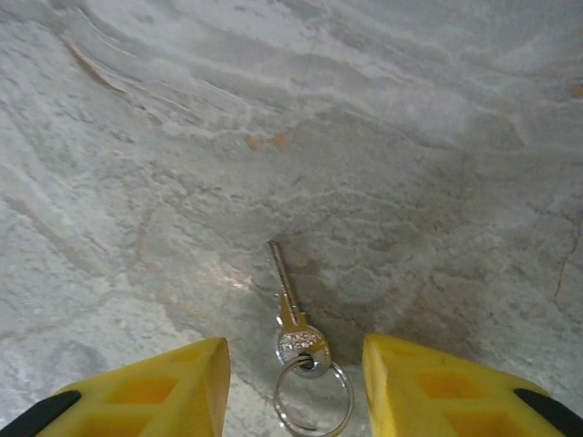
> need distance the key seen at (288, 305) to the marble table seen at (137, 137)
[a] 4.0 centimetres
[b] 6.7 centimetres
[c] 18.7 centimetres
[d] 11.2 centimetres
b
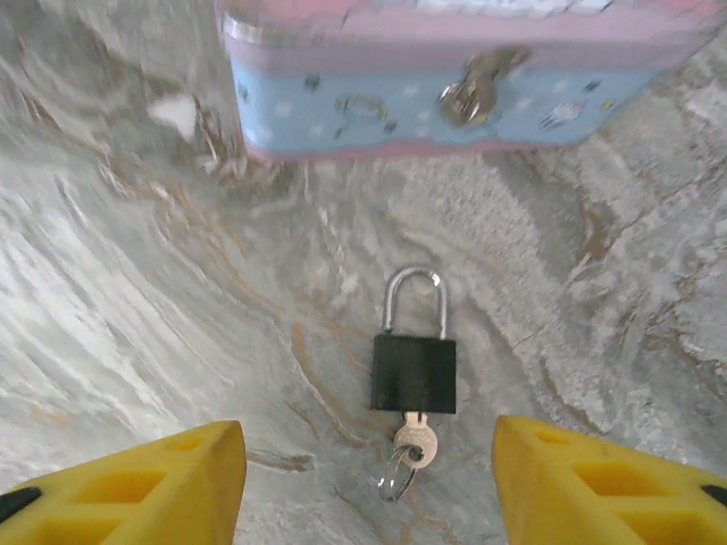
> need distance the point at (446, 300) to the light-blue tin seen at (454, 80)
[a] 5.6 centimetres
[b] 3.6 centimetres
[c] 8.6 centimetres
c
